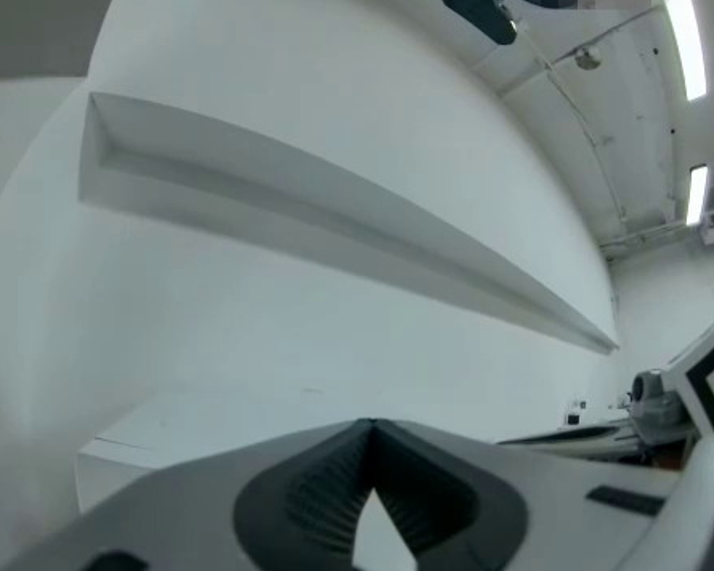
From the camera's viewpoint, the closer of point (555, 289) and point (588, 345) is point (555, 289).
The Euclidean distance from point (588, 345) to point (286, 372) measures 2707 millimetres.
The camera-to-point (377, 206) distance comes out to 587 millimetres.
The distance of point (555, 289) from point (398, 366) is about 937 millimetres.
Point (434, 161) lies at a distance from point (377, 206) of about 248 millimetres.
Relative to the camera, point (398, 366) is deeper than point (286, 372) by 138 millimetres.
